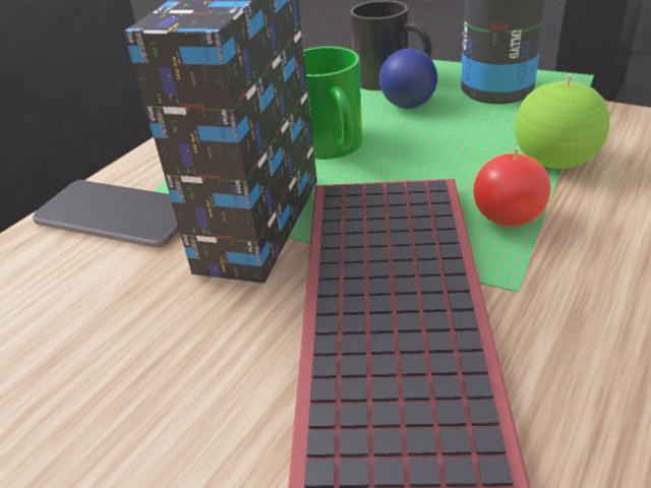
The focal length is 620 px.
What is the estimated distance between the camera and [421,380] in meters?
0.38

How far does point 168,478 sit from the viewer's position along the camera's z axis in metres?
0.36

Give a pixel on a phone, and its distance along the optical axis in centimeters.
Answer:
(111,212), 58.2 centimeters

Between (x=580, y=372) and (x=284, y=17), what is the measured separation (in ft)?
1.09

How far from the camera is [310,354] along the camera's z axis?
413 mm

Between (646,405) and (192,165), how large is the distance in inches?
13.20

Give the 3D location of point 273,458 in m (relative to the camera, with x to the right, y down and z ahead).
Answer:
(-0.031, 0.128, 0.370)

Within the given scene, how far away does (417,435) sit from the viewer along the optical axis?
0.35 metres

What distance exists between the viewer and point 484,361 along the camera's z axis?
1.288ft

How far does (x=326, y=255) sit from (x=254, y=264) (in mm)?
57

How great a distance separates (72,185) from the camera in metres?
0.63

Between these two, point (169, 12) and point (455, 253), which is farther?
point (455, 253)

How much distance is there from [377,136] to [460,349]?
13.07 inches

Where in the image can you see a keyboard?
(398,348)

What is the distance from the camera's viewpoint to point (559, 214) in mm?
540

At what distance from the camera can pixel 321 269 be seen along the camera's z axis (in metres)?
0.48

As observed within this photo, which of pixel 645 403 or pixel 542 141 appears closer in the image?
pixel 645 403

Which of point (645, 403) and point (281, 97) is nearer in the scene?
point (645, 403)

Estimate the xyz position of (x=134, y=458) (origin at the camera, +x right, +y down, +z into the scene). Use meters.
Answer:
(-0.117, 0.131, 0.378)

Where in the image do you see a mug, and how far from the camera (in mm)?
(331,99), 605 mm
